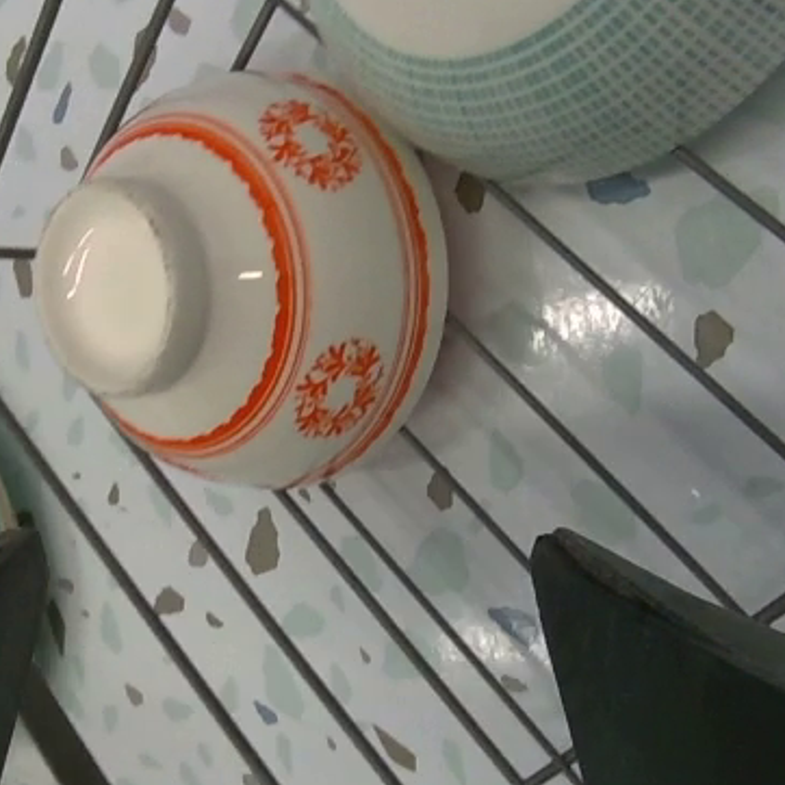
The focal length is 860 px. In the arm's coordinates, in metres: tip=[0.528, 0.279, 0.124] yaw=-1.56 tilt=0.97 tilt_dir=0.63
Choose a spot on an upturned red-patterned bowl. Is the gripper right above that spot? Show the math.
Upturned red-patterned bowl: at (233, 272)
Where the gripper would land: (533, 477)
Error right in the image: about -0.034 m
Error up in the image: about 0.050 m
Image right, in the arm's axes = (cos(yaw), sin(yaw)) = (cos(-1.56), sin(-1.56)) = (0.011, -1.000)
Image up, in the arm's axes = (-sin(yaw), cos(yaw)) = (1.000, 0.011)
Move = error right * image right + error up * image up = -0.034 * (0.011, -1.000) + 0.050 * (1.000, 0.011) = (0.050, 0.035) m
Target = tip + move = (0.528, 0.279) + (0.050, 0.035) = (0.578, 0.314) m
Distance to move = sqrt(0.050^2 + 0.035^2) = 0.061 m
Lined up (within 0.02 m)? 0.061 >= 0.02, so no
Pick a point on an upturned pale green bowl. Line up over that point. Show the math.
Upturned pale green bowl: at (580, 14)
Where the gripper would land: (533, 477)
Error right in the image: about 0.037 m
Error up in the image: about 0.089 m
Image right, in the arm's axes = (cos(yaw), sin(yaw)) = (cos(-1.56), sin(-1.56)) = (0.011, -1.000)
Image up, in the arm's axes = (-sin(yaw), cos(yaw)) = (1.000, 0.011)
Move = error right * image right + error up * image up = 0.037 * (0.011, -1.000) + 0.089 * (1.000, 0.011) = (0.089, -0.036) m
Target = tip + move = (0.528, 0.279) + (0.089, -0.036) = (0.617, 0.243) m
Distance to move = sqrt(0.089^2 + (-0.036)^2) = 0.096 m
Already lined up (within 0.02 m)? 0.096 >= 0.02, so no
